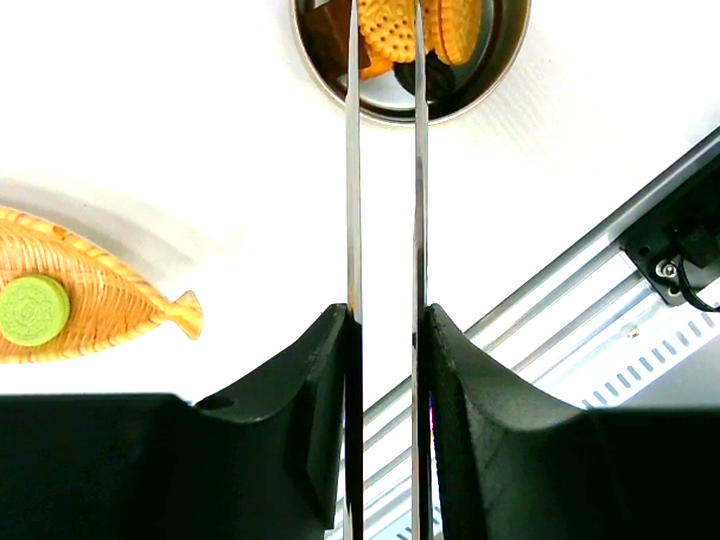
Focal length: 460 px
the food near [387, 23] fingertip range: 0.15m
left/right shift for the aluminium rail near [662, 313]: right 0.20m
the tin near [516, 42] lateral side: right
